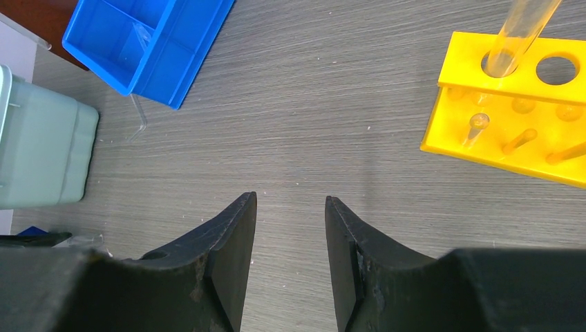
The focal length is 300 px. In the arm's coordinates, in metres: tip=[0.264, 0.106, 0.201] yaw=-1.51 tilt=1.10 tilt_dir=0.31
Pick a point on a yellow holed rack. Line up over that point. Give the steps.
Yellow holed rack: at (531, 153)
Where the gripper would land: (368, 209)
Offset right in the picture ≈ 0.142 m
Offset up in the picture ≈ 0.046 m
Picture right, in the arm's axes = (cos(yaw), sin(yaw)) = (cos(-1.51), sin(-1.51)) = (0.061, -0.998)
Picture up, in the arm's axes = (-sin(yaw), cos(yaw)) = (0.998, 0.061)
Move = offset right × picture right + offset up × picture up = 0.142 × (0.061, -0.998) + 0.046 × (0.998, 0.061) = (0.055, -0.139) m
Goal = tip + move = (0.264, 0.106) + (0.055, -0.139) = (0.319, -0.033) m
Distance to move = √(0.055² + (-0.139)²) = 0.149 m
Lined up before moving (within 0.02 m)? 0.149 ≥ 0.02, so no
